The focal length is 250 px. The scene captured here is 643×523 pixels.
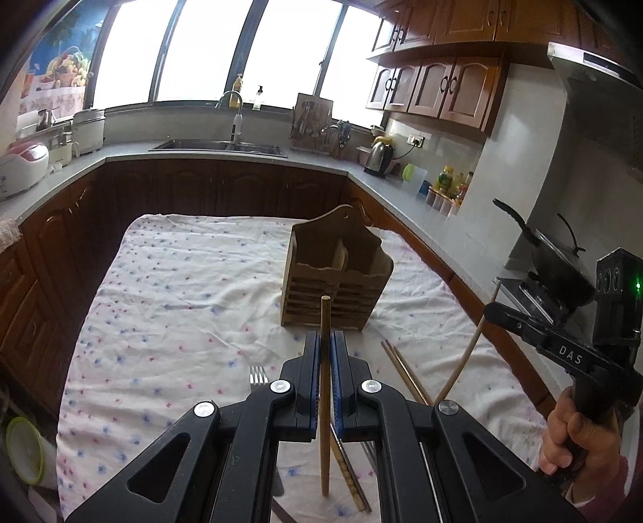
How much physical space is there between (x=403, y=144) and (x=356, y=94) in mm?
605

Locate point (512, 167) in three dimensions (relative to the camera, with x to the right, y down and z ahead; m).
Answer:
(0.737, -0.424, 0.699)

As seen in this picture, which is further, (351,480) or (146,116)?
(146,116)

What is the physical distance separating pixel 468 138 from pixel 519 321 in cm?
139.8

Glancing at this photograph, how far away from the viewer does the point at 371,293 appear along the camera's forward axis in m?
0.371

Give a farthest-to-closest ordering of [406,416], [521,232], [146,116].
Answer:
[146,116] > [521,232] > [406,416]

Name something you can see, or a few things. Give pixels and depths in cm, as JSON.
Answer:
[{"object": "wooden holder", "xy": [335, 281], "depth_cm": 34.6}, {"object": "bench", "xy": [168, 281], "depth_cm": 38.2}]

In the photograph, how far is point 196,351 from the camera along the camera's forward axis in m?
0.295

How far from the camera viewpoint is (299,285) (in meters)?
0.341

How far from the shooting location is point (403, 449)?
0.048 metres

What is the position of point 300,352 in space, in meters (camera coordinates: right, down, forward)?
(-0.037, 0.112, 0.349)

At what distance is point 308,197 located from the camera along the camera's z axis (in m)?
1.385

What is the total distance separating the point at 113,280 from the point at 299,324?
1.200ft

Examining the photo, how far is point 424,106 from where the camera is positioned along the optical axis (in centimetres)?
106.4

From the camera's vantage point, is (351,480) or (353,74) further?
(353,74)

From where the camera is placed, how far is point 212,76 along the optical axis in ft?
4.140

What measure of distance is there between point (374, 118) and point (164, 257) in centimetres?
207.8

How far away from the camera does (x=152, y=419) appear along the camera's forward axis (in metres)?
0.198
